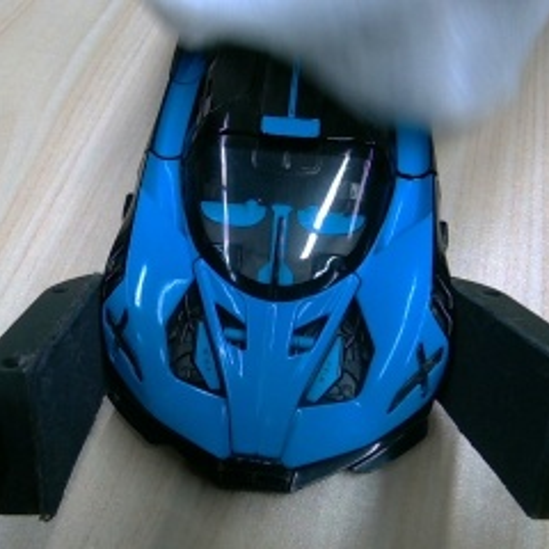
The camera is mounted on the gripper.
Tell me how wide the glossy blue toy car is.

around 2.3 inches

